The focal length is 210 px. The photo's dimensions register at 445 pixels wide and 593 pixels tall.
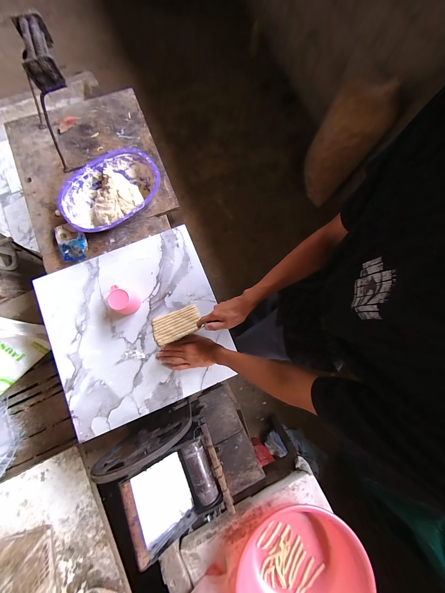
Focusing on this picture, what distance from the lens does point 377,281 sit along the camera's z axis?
272 mm

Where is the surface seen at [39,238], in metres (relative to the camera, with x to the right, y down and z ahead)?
(-0.596, -0.188, 0.670)

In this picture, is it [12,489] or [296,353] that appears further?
[12,489]

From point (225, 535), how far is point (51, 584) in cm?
57.2

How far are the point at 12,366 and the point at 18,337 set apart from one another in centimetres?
12.1

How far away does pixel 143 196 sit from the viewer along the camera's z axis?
68.4cm

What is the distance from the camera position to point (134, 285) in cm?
63.5

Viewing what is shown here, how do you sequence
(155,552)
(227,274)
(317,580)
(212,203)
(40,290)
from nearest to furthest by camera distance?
(155,552) → (40,290) → (317,580) → (227,274) → (212,203)

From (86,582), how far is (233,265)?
1544 millimetres

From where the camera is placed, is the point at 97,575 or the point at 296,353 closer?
the point at 296,353

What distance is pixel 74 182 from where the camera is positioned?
0.632 meters

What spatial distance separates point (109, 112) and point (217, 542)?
62.20 inches

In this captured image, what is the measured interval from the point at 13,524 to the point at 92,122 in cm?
143.2

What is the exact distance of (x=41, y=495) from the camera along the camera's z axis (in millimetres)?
719

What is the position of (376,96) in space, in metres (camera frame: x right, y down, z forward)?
(0.815, -1.061, 1.089)

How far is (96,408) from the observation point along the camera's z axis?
577 millimetres

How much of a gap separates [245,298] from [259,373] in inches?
6.87

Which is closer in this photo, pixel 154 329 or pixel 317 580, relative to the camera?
pixel 154 329

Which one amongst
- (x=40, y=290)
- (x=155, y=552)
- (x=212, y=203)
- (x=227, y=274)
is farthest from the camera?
(x=212, y=203)

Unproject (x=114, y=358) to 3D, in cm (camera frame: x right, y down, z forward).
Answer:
(-31.4, 18.1, 59.7)

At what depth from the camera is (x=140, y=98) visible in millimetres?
1731

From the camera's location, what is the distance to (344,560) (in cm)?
70.1

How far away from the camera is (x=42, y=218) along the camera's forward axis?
0.680 metres
